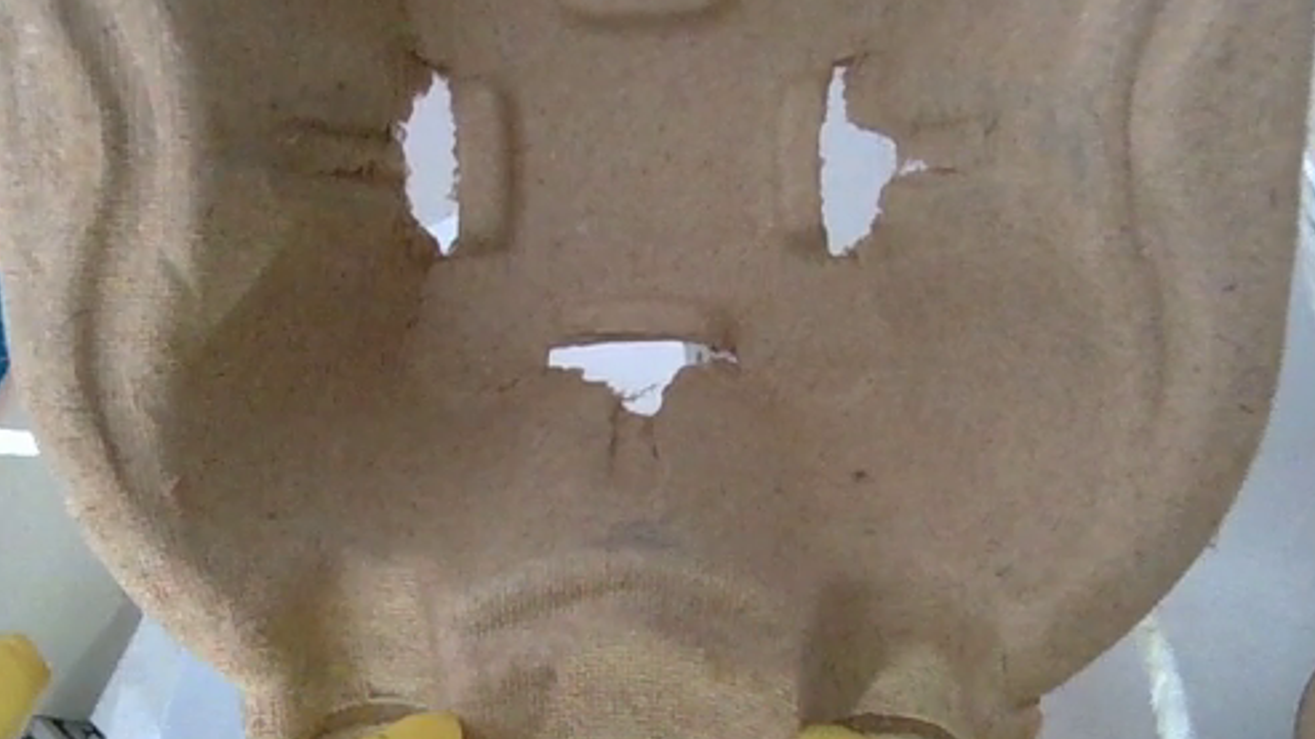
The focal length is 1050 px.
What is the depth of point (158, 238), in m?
0.085
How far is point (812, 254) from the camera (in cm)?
11.8
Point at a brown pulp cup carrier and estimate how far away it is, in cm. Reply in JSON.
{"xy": [969, 433], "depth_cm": 10.0}
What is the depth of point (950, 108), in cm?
10.1
